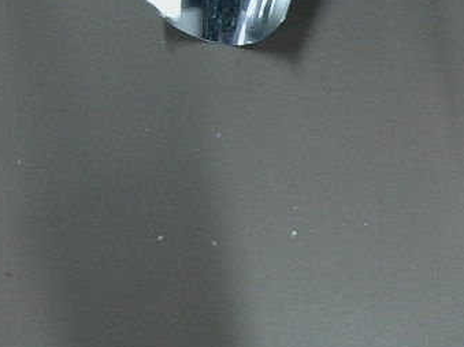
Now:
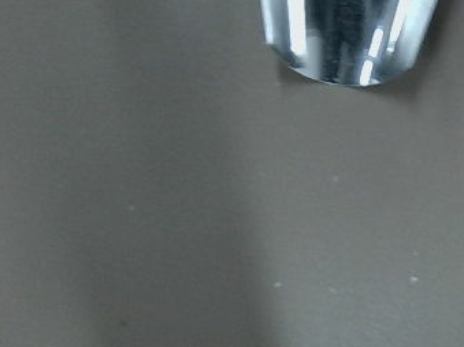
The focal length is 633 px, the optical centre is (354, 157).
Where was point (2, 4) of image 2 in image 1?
out of view
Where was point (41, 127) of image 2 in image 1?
out of view
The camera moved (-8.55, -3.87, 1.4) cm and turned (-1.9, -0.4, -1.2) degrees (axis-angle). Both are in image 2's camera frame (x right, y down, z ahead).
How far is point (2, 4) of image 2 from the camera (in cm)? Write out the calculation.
Match in image 1: out of view, so can't triangulate
Depth by eye ≈ 30.0 cm
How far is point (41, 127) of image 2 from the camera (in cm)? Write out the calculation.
Match in image 1: out of view, so can't triangulate
Depth by eye ≈ 30.4 cm
